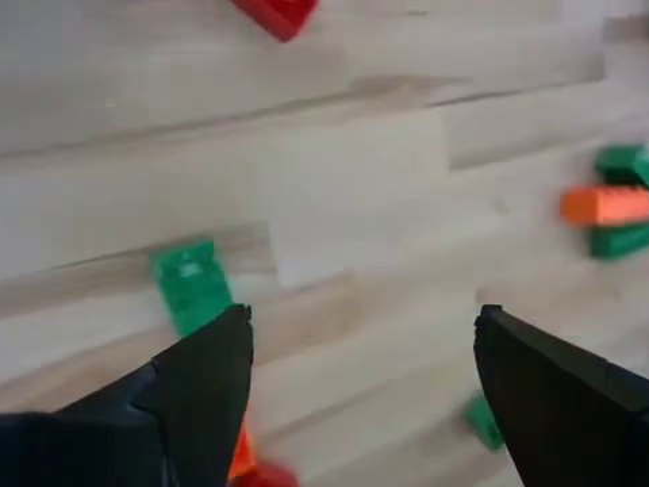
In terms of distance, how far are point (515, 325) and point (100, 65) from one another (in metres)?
0.211

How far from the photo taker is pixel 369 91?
10.29 inches

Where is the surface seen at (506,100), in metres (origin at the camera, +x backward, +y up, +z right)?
(-0.302, 0.098, 0.126)

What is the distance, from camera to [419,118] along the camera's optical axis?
0.278 m

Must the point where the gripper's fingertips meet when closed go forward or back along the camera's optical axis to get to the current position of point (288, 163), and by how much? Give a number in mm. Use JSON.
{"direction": "forward", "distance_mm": 139}

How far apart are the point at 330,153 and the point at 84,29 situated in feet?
0.444

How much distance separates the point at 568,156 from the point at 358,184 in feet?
0.594

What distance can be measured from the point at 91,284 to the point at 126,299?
0.060 ft

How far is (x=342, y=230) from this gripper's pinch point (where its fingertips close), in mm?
162

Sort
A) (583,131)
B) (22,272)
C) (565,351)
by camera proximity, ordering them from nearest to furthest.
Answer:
1. (565,351)
2. (22,272)
3. (583,131)

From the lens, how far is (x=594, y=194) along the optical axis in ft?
1.037

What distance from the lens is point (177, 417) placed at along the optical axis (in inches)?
2.50

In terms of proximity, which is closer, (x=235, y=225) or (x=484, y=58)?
(x=235, y=225)

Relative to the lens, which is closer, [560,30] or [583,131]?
[560,30]

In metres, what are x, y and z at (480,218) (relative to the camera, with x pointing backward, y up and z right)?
(-0.309, 0.018, 0.110)

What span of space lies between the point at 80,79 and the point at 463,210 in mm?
238

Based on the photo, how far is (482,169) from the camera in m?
0.303

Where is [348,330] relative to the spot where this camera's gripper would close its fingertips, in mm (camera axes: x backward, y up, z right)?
(-172, -36, 5)

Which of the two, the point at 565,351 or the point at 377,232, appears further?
the point at 377,232

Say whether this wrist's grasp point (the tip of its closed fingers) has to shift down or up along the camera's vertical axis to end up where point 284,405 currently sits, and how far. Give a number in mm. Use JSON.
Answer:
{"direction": "down", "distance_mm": 81}

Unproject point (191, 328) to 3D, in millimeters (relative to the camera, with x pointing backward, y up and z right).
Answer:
(-223, -43, -68)

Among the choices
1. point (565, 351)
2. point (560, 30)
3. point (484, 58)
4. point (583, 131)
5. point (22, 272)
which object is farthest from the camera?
point (583, 131)

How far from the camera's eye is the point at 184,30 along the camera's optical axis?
21.7 cm

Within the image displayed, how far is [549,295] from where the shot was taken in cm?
35.0

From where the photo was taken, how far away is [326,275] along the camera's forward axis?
26.9 cm

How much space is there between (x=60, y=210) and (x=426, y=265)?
0.713 ft

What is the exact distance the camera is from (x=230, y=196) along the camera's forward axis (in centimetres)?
23.9
